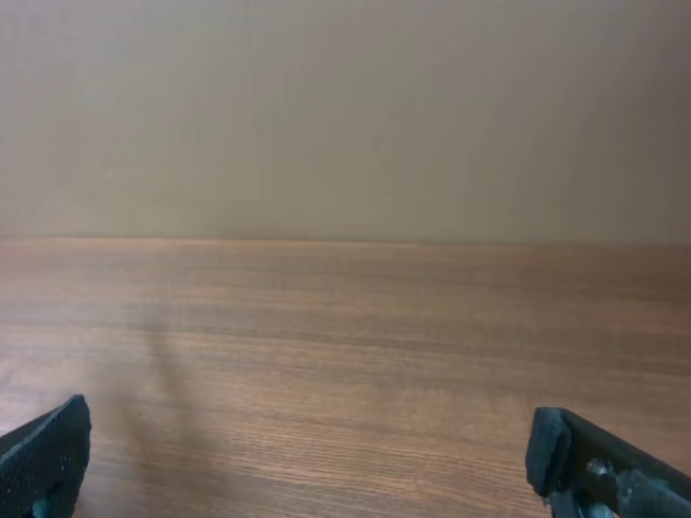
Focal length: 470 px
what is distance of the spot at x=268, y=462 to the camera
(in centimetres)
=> 31.0 cm
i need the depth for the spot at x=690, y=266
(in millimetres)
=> 534 mm
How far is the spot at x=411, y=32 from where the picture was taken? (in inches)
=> 20.5 in
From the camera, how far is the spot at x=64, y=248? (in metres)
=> 0.662 m
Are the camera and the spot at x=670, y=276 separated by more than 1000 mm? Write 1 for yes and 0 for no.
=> 0
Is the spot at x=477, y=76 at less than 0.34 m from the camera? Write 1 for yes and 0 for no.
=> 0
